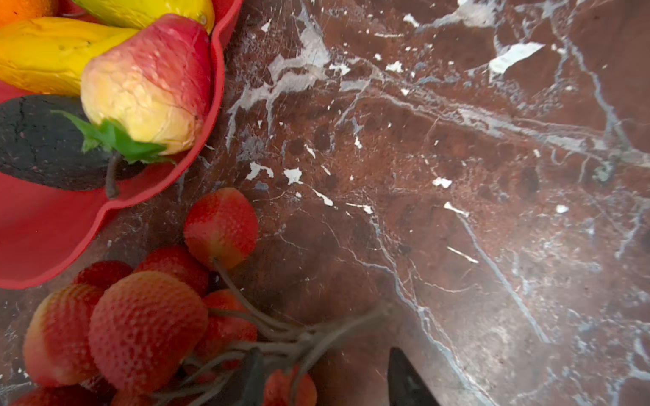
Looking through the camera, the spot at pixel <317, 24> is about 17.7 cm away.
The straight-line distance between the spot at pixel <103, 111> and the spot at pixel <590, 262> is 22.1 cm.
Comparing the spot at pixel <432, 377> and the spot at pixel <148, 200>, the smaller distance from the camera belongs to the spot at pixel <432, 377>.
